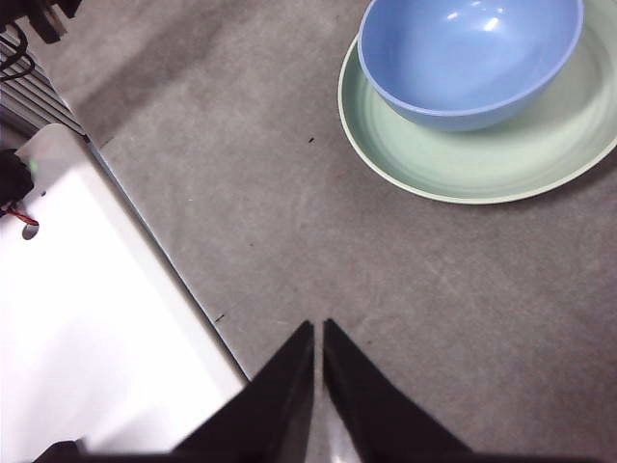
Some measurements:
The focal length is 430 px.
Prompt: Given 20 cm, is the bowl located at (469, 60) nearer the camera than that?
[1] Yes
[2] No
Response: [2]

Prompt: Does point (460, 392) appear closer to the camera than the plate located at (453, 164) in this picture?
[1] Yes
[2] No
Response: [1]

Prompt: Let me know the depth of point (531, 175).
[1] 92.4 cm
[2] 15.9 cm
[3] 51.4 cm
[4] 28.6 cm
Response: [4]

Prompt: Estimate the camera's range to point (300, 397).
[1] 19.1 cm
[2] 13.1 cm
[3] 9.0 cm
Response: [3]

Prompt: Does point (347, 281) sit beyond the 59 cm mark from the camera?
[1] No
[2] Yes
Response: [1]

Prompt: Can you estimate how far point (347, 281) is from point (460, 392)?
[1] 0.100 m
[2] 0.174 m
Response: [1]

